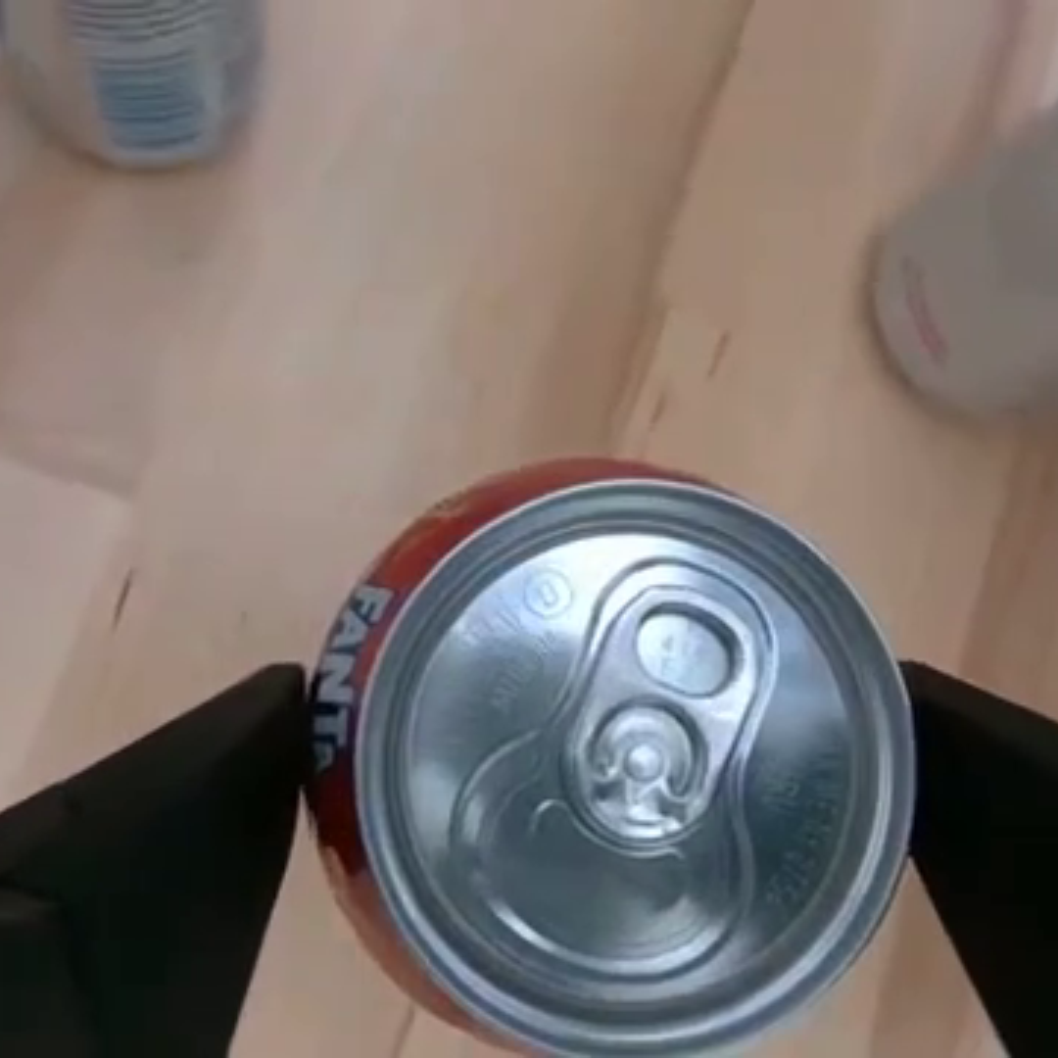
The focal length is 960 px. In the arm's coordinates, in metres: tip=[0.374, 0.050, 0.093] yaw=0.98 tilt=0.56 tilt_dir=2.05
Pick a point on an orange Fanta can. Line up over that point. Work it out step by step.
Orange Fanta can: at (606, 747)
Where the gripper would land: (606, 695)
Offset right in the image ≈ -0.009 m
Offset up in the image ≈ -0.003 m
Image right, in the arm's axes = (cos(yaw), sin(yaw)) = (cos(0.98), sin(0.98)) = (0.557, 0.830)
Image up, in the arm's axes = (-sin(yaw), cos(yaw)) = (-0.830, 0.557)
Move = offset right × image right + offset up × image up = -0.009 × (0.557, 0.830) + (-0.003) × (-0.830, 0.557) = (-0.003, -0.009) m
Goal = tip + move = (0.374, 0.050) + (-0.003, -0.009) = (0.371, 0.041) m
Distance to move = √((-0.003)² + (-0.009)²) = 0.009 m
Lined up before the move (within 0.02 m)? 0.009 < 0.02, so yes
